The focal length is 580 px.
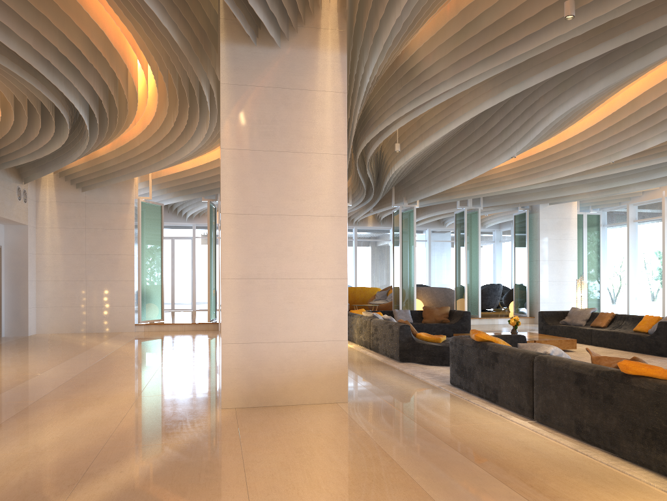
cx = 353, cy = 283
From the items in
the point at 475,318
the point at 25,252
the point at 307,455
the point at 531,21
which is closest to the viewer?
the point at 307,455

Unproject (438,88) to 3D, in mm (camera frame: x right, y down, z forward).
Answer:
(1034, -2387, 7063)

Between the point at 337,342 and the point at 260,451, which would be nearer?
the point at 260,451

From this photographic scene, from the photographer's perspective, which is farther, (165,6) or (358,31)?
(358,31)

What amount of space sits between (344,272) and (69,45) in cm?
397

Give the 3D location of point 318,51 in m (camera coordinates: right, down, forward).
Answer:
(-0.35, -2.32, 5.77)

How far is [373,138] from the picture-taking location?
32.3ft

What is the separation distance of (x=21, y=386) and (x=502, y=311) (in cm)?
1672

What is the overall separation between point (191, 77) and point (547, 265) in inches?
507

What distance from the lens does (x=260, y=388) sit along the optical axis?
5638mm

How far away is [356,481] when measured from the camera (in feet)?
11.5

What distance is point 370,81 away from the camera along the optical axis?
22.6ft

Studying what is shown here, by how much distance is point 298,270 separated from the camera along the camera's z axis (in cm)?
572

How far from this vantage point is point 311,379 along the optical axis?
226 inches

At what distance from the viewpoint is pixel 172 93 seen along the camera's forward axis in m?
9.30

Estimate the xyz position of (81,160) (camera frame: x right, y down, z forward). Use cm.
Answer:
(-610, -276, 1297)

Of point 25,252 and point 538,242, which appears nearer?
point 25,252

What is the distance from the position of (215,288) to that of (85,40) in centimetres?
1002

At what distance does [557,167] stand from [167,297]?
15.2m

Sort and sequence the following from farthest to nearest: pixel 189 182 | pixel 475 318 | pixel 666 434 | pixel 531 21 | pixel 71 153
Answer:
1. pixel 475 318
2. pixel 189 182
3. pixel 71 153
4. pixel 531 21
5. pixel 666 434

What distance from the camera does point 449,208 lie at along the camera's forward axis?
18.5 metres

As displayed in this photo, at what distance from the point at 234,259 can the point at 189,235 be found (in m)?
17.4

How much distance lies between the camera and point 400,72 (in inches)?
291
